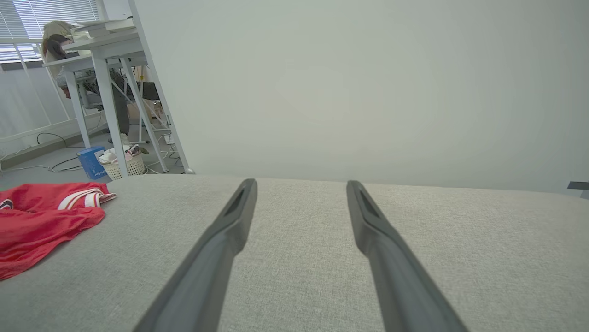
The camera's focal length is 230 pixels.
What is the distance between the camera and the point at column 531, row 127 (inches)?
18.3 in
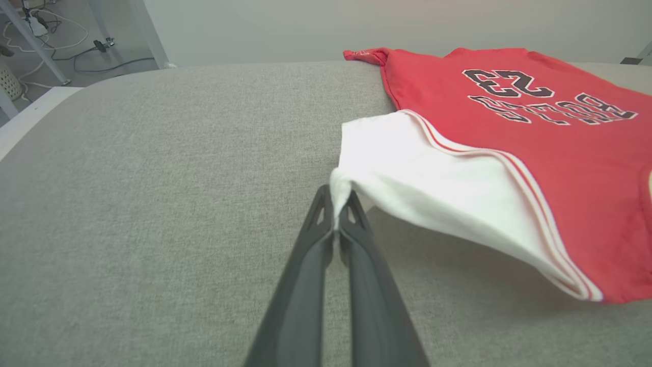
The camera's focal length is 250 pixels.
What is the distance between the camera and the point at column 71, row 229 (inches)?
6.5 in
